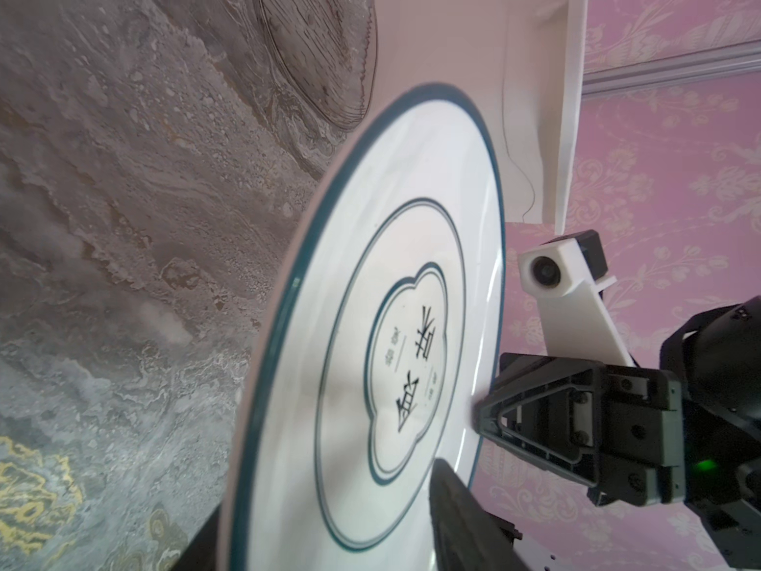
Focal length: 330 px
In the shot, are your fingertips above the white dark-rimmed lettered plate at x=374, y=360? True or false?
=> false
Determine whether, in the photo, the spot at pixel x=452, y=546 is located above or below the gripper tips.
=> below
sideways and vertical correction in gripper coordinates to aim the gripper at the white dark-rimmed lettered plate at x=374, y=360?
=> 0.008 meters right, then 0.030 meters up
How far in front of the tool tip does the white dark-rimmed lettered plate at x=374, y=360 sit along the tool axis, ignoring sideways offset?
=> 0.012 meters
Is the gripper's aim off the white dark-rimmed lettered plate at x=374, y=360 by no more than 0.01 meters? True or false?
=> false
